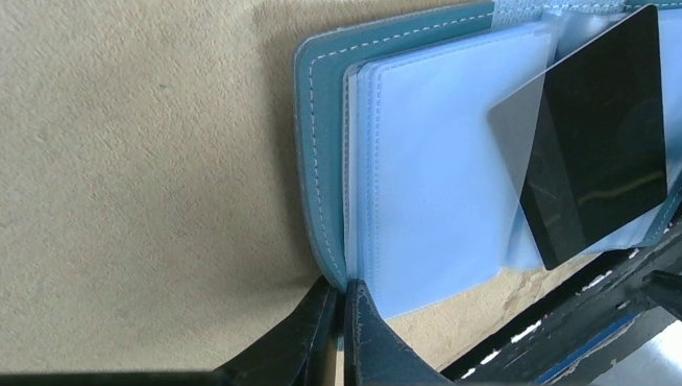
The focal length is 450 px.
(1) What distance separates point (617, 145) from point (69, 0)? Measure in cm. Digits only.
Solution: 15.1
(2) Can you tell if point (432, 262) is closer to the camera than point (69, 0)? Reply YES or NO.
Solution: NO
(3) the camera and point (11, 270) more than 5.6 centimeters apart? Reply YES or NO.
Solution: YES
